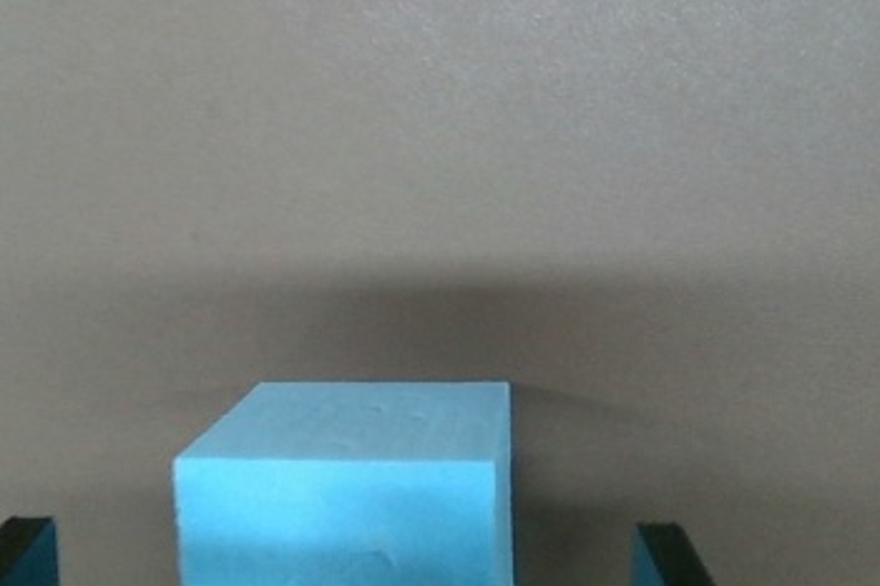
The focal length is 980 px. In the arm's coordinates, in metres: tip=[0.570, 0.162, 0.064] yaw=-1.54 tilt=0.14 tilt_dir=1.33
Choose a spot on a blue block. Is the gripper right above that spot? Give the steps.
Blue block: pixel (345, 579)
Spot straight below the gripper: (349, 542)
Error right in the picture ≈ 0.000 m
Error up in the picture ≈ -0.005 m
Picture right, in the arm's axes = (cos(yaw), sin(yaw)) = (cos(-1.54), sin(-1.54)) = (0.031, -1.000)
Picture up, in the arm's axes = (-sin(yaw), cos(yaw)) = (1.000, 0.031)
Move = error right * picture right + error up * picture up = 0.000 * (0.031, -1.000) + (-0.005) * (1.000, 0.031) = (-0.005, 0.000) m
New position = tip + move = (0.570, 0.162) + (-0.005, 0.000) = (0.565, 0.162) m
Length of the move = sqrt((-0.005)^2 + 0.000^2) = 0.005 m
Lined up (within 0.02 m)? 0.005 < 0.02, so yes
